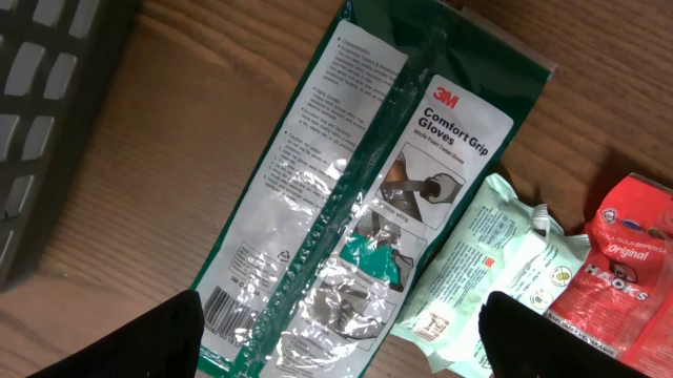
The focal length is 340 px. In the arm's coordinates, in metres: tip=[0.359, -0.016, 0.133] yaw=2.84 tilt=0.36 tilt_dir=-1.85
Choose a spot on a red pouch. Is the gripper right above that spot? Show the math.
Red pouch: pixel (606, 308)
Spot straight below the gripper: (339, 221)
Gap right in the image ~ 0.164 m
Gap up in the image ~ -0.049 m
Image right, in the arm's axes = (cos(yaw), sin(yaw)) = (cos(2.84), sin(2.84)) = (-0.955, 0.297)
Image up, in the arm's axes = (-sin(yaw), cos(yaw)) = (-0.297, -0.955)
Move = gap right * image right + gap up * image up = 0.164 * (-0.955, 0.297) + (-0.049) * (-0.297, -0.955) = (-0.142, 0.096) m
Goal = tip + move = (0.359, -0.016) + (-0.142, 0.096) = (0.217, 0.080) m
Distance to move = sqrt((-0.142)**2 + 0.096**2) = 0.171 m
Lined up (within 0.02 m)? 0.171 >= 0.02, so no
